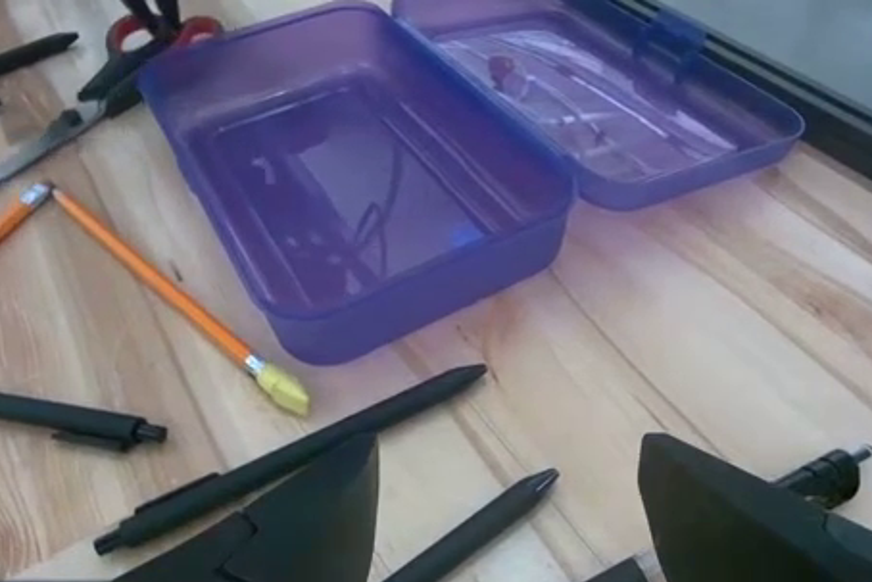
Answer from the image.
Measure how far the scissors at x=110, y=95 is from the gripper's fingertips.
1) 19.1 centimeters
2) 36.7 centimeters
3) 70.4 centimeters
2) 36.7 centimeters
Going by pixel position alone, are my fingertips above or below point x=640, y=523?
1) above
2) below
1) above
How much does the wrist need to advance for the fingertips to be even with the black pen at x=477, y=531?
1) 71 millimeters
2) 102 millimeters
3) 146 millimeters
1) 71 millimeters
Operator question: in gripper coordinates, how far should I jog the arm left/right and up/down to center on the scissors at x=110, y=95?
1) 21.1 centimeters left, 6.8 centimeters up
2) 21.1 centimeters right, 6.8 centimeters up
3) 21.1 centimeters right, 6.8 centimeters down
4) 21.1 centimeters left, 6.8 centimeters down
1) 21.1 centimeters left, 6.8 centimeters up
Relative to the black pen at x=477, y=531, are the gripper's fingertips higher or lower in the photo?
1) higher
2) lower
1) higher
